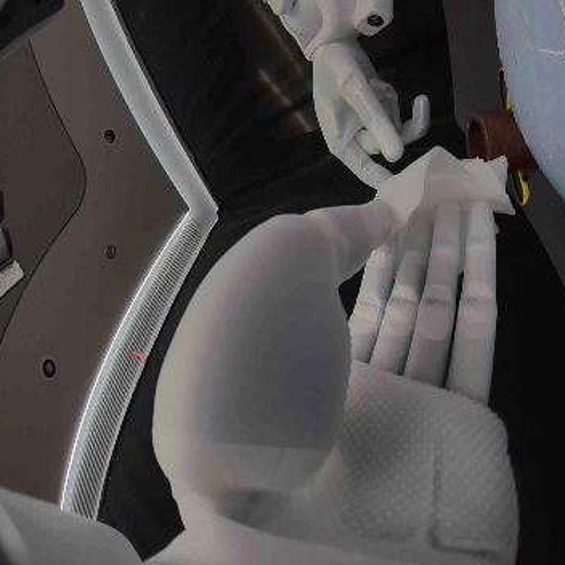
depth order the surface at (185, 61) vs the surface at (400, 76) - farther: The surface at (185, 61).
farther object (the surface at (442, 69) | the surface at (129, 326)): The surface at (129, 326).
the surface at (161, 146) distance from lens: 1.19 m.
